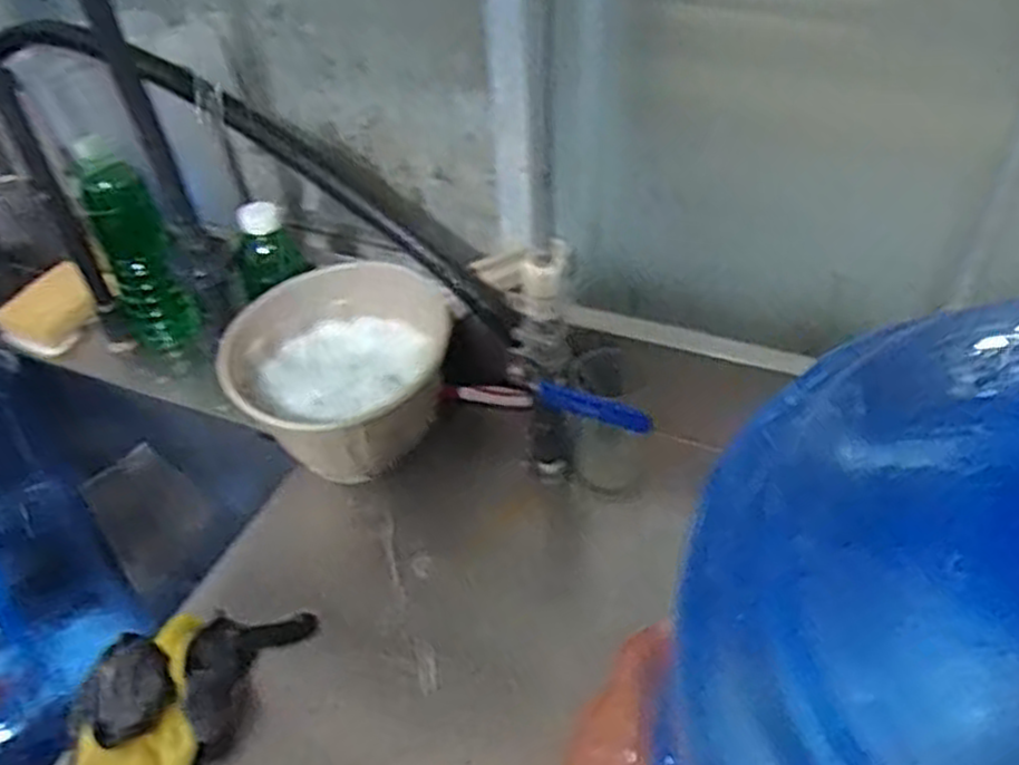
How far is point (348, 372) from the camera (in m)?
0.681
